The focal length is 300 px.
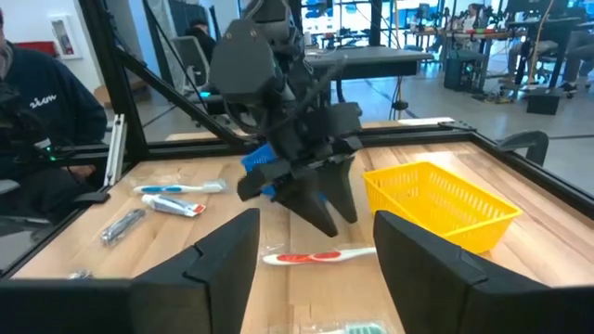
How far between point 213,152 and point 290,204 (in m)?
0.375

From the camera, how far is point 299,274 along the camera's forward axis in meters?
0.331

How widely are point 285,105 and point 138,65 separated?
1.322 feet

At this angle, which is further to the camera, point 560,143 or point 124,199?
point 560,143

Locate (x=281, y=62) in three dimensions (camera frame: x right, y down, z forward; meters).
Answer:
(-0.014, -0.120, 0.341)

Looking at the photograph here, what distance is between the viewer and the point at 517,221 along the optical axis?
1.271ft

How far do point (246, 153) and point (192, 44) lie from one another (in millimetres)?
2774

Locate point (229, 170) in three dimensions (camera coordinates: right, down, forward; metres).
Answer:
(-0.126, 0.003, 0.589)

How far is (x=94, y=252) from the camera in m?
0.386

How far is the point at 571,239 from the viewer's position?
13.82 inches

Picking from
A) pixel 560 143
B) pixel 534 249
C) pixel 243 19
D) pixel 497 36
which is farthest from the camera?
pixel 497 36

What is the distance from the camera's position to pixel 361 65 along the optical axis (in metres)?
0.936

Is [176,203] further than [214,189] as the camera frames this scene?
No

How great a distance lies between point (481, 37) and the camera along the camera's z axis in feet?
12.559

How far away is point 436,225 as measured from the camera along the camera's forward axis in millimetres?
399

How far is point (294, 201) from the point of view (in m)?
0.327

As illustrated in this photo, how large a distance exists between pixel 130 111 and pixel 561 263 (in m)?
0.717
